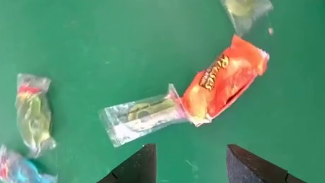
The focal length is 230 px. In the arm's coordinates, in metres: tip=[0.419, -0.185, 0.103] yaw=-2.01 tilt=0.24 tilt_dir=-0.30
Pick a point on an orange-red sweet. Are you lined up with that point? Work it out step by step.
Orange-red sweet: at (226, 77)
Where the gripper would land: (186, 122)
Offset right in the image ≈ 0.033 m
Offset up in the image ≈ 0.041 m
Image right, in the arm's axes = (cos(yaw), sin(yaw)) = (cos(-2.01), sin(-2.01)) = (-0.425, -0.905)
Image up, in the arm's axes = (-sin(yaw), cos(yaw)) = (0.905, -0.425)
Move = offset right · image right + offset up · image up = 0.033 · (-0.425, -0.905) + 0.041 · (0.905, -0.425) = (0.023, -0.047) m
New position = tip + move = (0.419, -0.185) + (0.023, -0.047) = (0.442, -0.232) m
Length of the move = √(0.023² + (-0.047)²) = 0.052 m
Lined up (within 0.02 m)? 0.052 ≥ 0.02, so no
